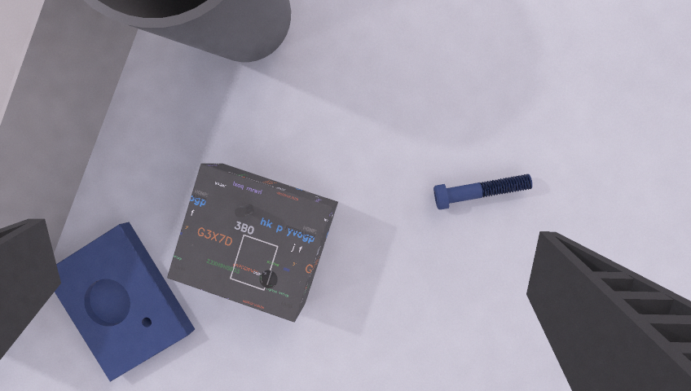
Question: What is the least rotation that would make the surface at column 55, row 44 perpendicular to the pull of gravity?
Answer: 90 degrees.

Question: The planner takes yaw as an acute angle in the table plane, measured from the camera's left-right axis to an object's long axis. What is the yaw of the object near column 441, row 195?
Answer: 10 degrees.

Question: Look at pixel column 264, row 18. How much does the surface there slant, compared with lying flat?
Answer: 84 degrees.

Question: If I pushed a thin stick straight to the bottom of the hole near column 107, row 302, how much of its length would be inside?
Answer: 0.5 centimetres.

